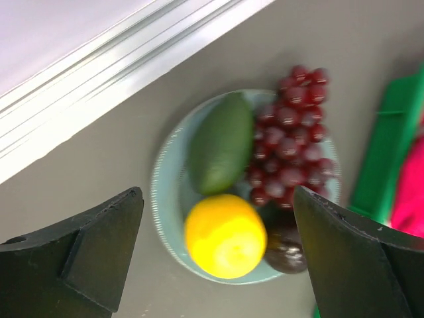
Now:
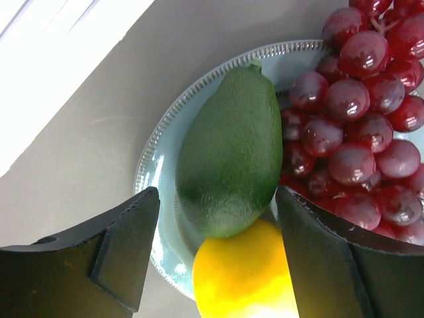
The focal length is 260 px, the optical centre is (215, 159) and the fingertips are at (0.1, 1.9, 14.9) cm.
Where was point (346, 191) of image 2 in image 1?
[285, 164]
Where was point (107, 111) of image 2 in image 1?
[145, 111]
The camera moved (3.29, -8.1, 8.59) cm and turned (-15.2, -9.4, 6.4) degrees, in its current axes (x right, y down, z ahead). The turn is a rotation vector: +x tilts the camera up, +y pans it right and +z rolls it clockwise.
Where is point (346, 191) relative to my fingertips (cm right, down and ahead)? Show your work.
Match in image 1: (285, 164)
Lens distortion: small
Corrected for the turn = (285, 164) rotated by (15.2, 9.4, -6.4) degrees = (333, 80)
Parallax in y = 80 - 191 = -111 px
Pixels from centre = 80 - 159 = -79 px
Depth = (focal length · move down - pixels from centre · move ahead) / parallax = (260 · (-8.1) - (-79) · 8.59) / (-111) = (-2106 - (-678.61)) / (-111) = -1427.39 / (-111) = 12.9 cm
Right of the camera = (x - centre x) · depth / focal length = (346 - 215) · 12.9 / 260 = 6.5 cm
Down from the camera = (y - centre y) · depth / focal length = (191 - 159) · 12.9 / 260 = 1.6 cm
From the fingertips = (right, down, depth) - fingertips = (6.5, 1.6, 12.9) - (0.1, 1.9, 14.9) = (6.4, -0.3, -2.0) cm
Is that point where the fingertips would close? no
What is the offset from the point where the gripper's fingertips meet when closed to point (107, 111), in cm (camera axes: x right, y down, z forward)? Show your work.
Match in image 1: (145, 111)
Lens distortion: small
Corrected for the turn = (145, 111) rotated by (15.2, 9.4, -6.4) degrees = (176, 44)
Parallax in x = 176 - 107 = 69 px
Pixels from centre = 176 - 215 = -39 px
Depth = (focal length · move right - pixels from centre · move ahead) / parallax = (260 · 3.29 - (-39) · 8.59) / 69 = (855.4 - (-335.01)) / 69 = 1190.41 / 69 = 17.3 cm
Right of the camera = (x - centre x) · depth / focal length = (107 - 215) · 17.3 / 260 = -7.2 cm
Down from the camera = (y - centre y) · depth / focal length = (111 - 159) · 17.3 / 260 = -3.2 cm
From the fingertips = (right, down, depth) - fingertips = (-7.2, -3.2, 17.3) - (0.1, 1.9, 14.9) = (-7.3, -5.1, 2.4) cm
Is that point where the fingertips would close? no
